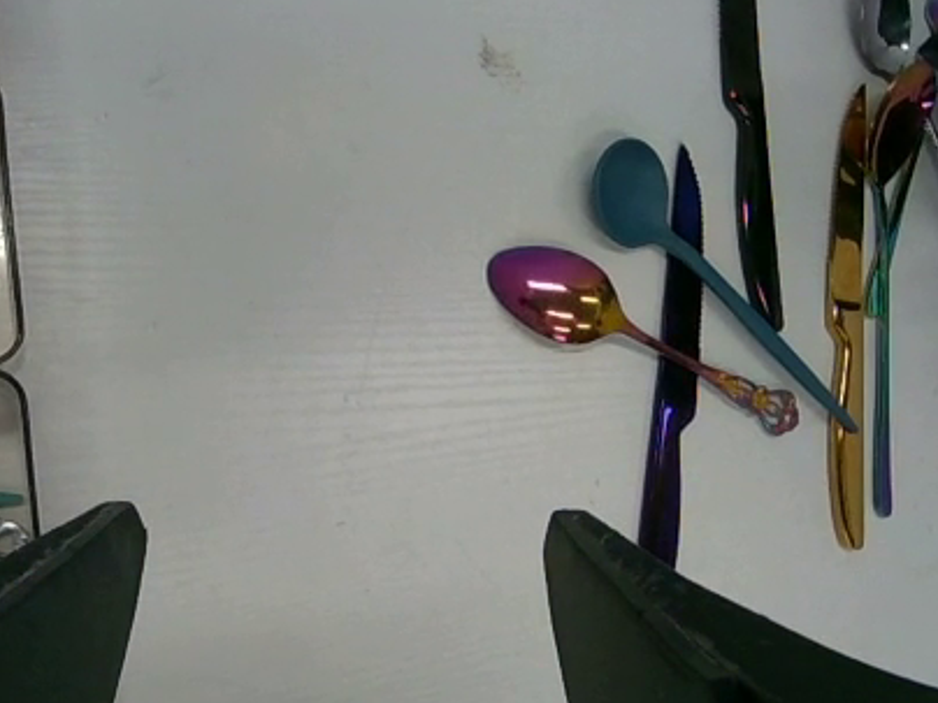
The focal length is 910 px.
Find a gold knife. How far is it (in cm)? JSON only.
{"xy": [846, 209], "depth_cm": 41.1}
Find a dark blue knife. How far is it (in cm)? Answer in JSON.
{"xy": [681, 286], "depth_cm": 37.6}
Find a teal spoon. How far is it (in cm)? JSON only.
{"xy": [630, 186], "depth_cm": 35.2}
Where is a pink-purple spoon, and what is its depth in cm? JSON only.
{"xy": [553, 291], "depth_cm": 34.4}
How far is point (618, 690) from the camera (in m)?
0.106
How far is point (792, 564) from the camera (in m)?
0.397
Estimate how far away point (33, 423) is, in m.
0.286
